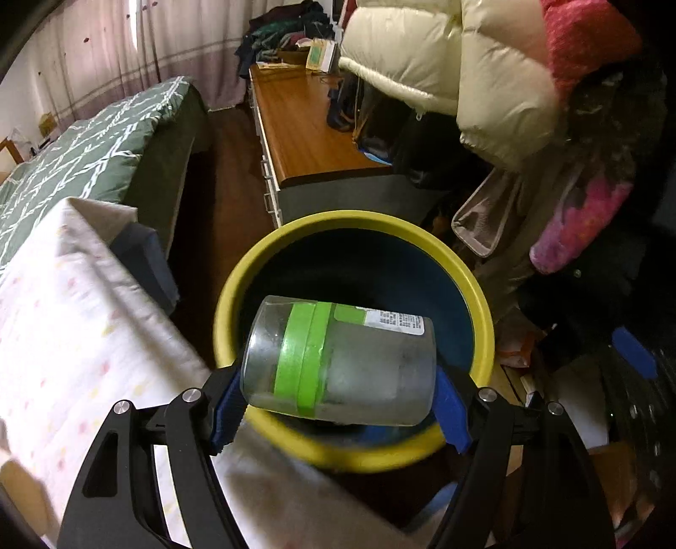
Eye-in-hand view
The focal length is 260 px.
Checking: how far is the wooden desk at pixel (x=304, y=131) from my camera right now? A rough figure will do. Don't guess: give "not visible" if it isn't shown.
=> 63 cm.
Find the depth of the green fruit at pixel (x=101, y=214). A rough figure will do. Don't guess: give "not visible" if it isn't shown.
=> not visible
